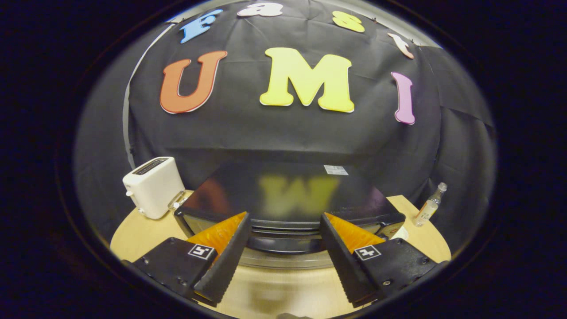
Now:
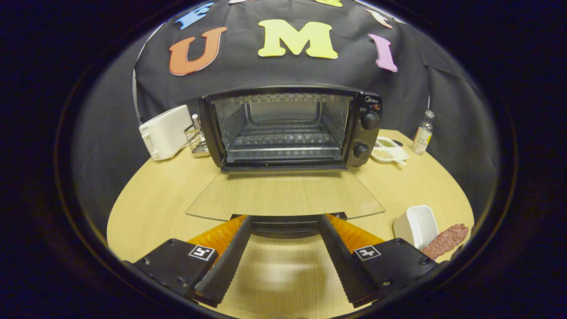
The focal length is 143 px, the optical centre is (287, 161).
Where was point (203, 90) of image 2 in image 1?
[195, 139]
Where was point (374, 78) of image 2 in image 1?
[389, 136]
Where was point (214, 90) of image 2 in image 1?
[206, 143]
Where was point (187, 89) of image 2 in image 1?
[177, 134]
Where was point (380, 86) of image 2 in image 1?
[393, 143]
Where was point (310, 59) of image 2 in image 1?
[321, 113]
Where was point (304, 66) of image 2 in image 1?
[313, 123]
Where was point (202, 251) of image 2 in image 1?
on the gripper
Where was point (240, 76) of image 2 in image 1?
[235, 130]
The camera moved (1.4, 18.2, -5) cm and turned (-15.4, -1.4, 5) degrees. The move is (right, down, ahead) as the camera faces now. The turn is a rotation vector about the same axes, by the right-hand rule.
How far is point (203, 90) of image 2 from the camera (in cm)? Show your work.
Match in image 1: (195, 139)
Lens distortion: too large to triangulate
Depth by eye ≈ 47.2 cm
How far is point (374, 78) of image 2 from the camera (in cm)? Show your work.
Match in image 1: (389, 136)
Lens distortion: too large to triangulate
Depth by eye ≈ 48.9 cm
